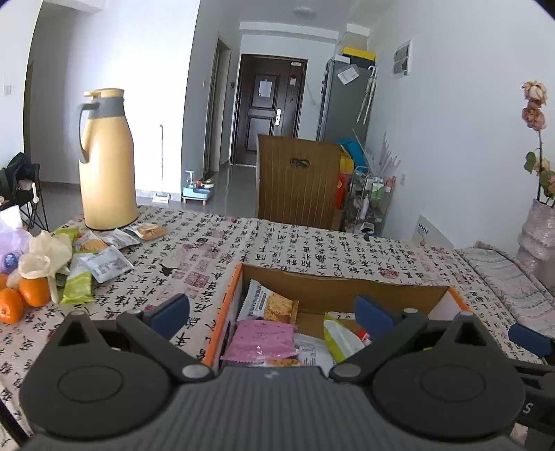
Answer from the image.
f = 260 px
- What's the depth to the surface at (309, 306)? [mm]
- 357 millimeters, roughly.
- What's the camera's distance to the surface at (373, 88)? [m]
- It's 2.451 meters away.
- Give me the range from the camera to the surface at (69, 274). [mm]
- About 311 millimeters from the camera.
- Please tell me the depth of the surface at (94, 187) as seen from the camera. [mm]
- Looks like 451 millimeters.
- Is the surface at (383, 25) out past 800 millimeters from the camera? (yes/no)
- yes
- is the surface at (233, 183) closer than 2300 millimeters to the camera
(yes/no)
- no
